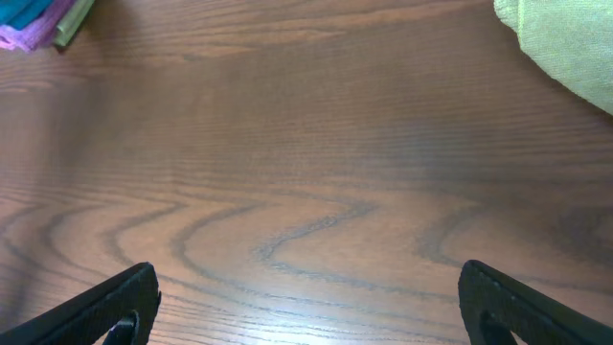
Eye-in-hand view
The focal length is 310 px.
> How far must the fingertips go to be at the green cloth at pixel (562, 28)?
around 273 mm
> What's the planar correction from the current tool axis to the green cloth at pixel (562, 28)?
right 191 mm, up 73 mm
